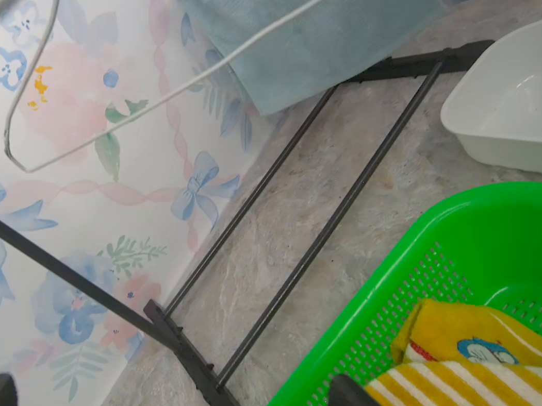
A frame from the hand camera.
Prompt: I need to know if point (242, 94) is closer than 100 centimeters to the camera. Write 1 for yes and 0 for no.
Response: 1

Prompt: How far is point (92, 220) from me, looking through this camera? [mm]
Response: It's 560 millimeters away.

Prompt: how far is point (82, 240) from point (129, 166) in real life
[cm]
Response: Just about 15.2 centimeters.

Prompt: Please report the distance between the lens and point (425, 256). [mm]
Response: About 355 millimeters.

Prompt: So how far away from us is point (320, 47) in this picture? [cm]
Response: Somewhere near 56.1 centimeters.

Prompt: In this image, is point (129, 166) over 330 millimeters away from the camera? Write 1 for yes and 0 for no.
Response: 1

